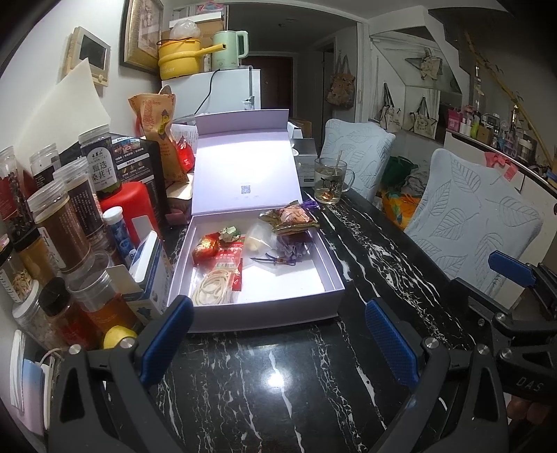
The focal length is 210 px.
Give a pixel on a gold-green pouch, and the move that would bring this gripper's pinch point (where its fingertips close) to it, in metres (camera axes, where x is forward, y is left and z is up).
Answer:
[291, 220], offset (0.210, -0.023, 0.059)

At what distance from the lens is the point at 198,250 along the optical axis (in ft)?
1.119

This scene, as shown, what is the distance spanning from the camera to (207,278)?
309mm

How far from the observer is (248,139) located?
0.468 meters

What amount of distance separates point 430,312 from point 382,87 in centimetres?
222.8

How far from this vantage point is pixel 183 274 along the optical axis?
0.302 m

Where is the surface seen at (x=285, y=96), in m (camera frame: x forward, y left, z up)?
(3.351, -0.156, 2.568)

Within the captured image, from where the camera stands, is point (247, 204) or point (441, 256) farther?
point (441, 256)

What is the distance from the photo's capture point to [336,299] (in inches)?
10.15

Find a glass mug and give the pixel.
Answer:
[331, 181]

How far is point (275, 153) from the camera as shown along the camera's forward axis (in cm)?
46.0

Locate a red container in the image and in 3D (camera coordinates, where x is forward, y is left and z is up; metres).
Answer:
(134, 209), at (0.281, 0.225, 0.041)

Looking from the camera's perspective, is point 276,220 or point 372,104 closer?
point 276,220

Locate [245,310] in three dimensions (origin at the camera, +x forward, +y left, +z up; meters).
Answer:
(0.240, 0.038, -0.089)

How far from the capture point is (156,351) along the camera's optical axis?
0.064 meters

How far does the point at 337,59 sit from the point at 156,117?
2.527 metres

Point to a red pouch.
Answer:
(206,247)

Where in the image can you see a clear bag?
(259, 240)

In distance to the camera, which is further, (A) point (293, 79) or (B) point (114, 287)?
(A) point (293, 79)

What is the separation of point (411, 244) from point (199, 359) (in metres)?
0.464

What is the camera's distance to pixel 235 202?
0.412 meters

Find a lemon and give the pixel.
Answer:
[118, 336]

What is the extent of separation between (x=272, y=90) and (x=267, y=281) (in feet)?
13.075
